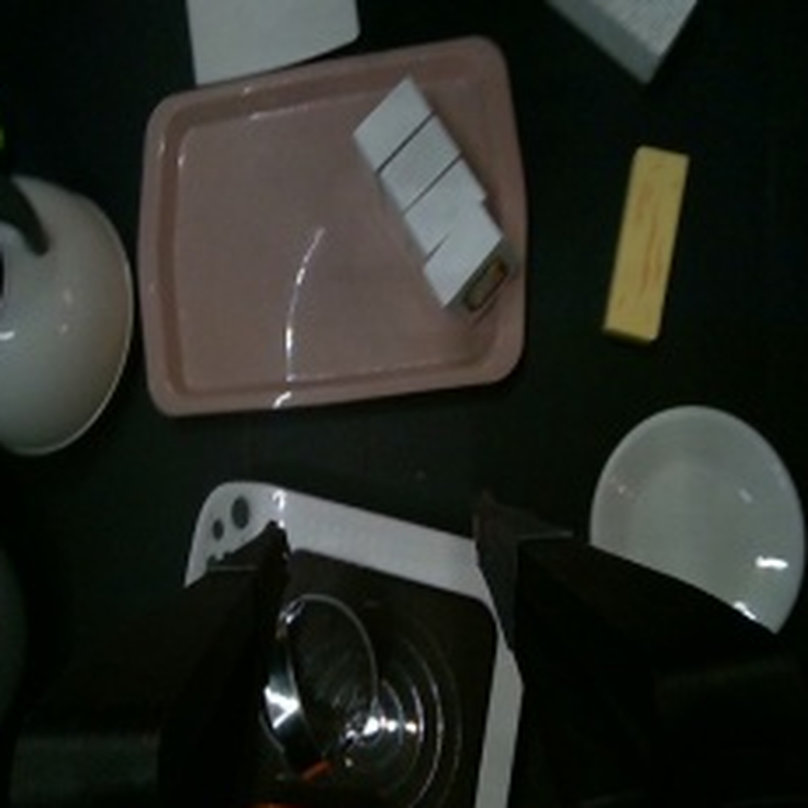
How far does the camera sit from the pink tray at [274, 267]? around 27.3 cm
